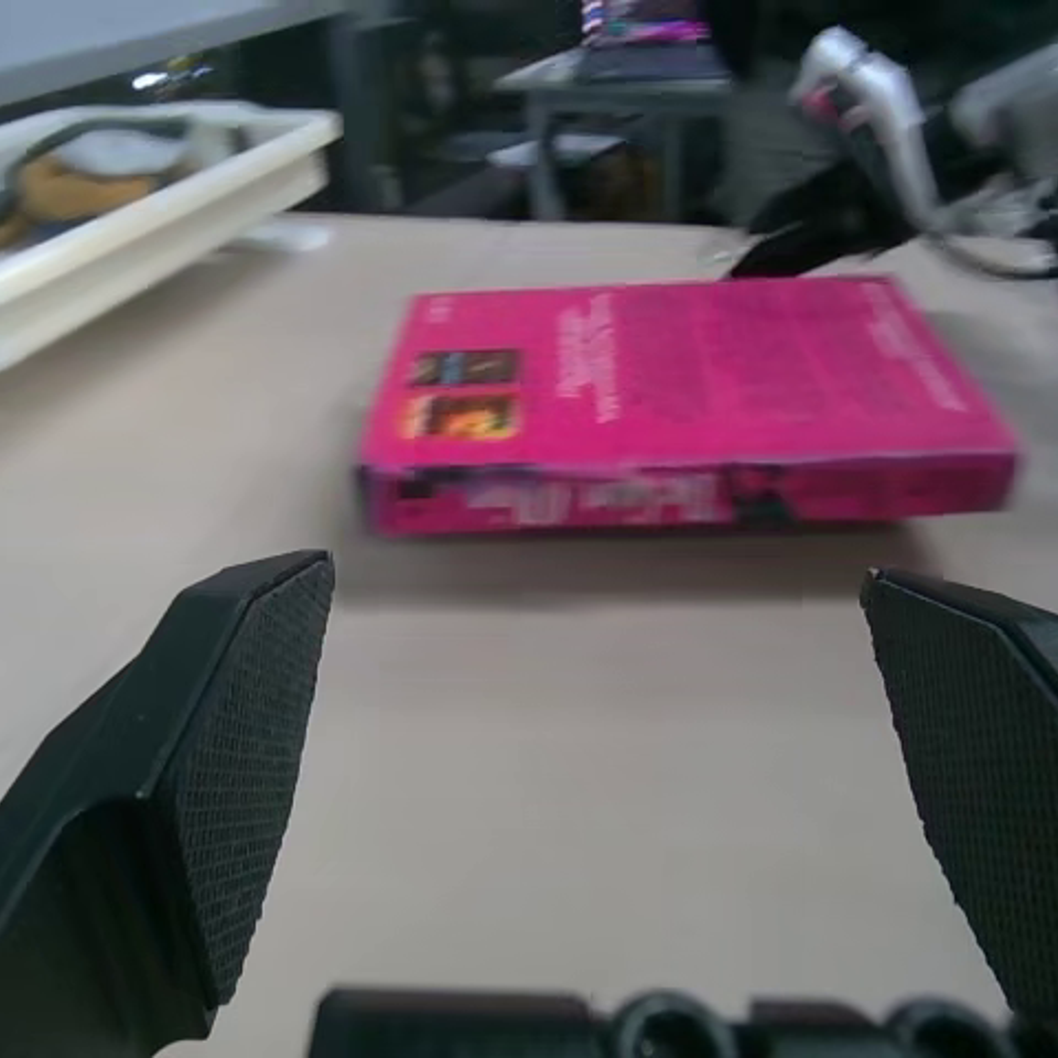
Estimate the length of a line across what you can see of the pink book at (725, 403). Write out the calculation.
True size ~ 22.3 cm
Endpoints: (369, 415), (983, 395)
Size in the image = sqrt((983 - 369)**2 + (415 - 395)**2) = 614 px
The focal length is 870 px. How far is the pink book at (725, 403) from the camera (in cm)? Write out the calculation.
Depth = focal length * true size / size in the image = 870 * 22.3 / 614 = 31.6 cm
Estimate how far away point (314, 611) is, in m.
0.10
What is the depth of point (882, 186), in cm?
41.0
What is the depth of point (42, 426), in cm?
46.3
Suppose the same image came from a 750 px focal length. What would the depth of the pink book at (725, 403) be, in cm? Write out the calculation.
Depth = focal length * true size / size in the image = 750 * 22.3 / 614 = 27.2 cm
